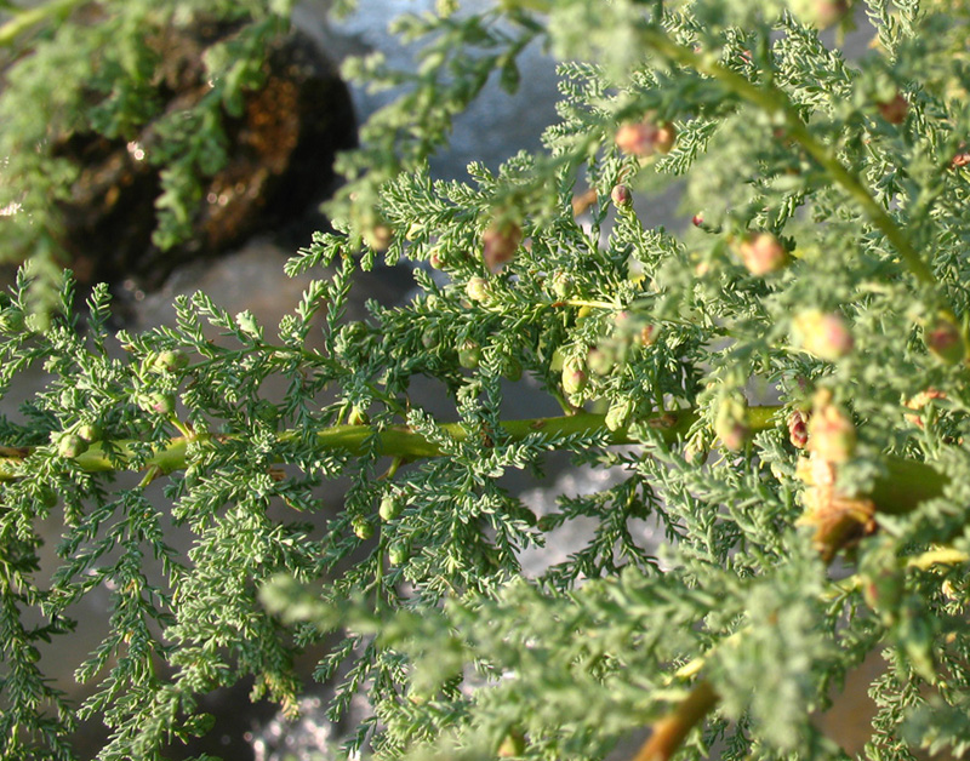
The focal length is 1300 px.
Query: what length is the pink flower bud located at (x=645, y=138)
Answer in inches.
Result: 0.4
Query: Measure the width of the rock from the image. Answer in inches.
Result: 4.7
Query: From the image, estimate how long the flower bud located at (x=822, y=333) really is. Answer in inches.
Result: 0.4
Query: So which is further, the rock or the pink flower bud located at (x=645, y=138)?
Result: rock
Query: Find the true width of the green stem located at (x=800, y=136). Answer in inches.
Result: 0.1
Query: How wide does the hand have to open to take the flower bud located at (x=822, y=333) (inches)?
Result: 0.3
Query: Length of the straight line joining the green stem located at (x=800, y=136) and the pink flower bud located at (x=645, y=138) (inches)?
Result: 1.0
Query: Roughly how far is the rock located at (x=232, y=194) from the flower bud located at (x=822, y=333) in the actual scene (inches)?
Result: 21.2
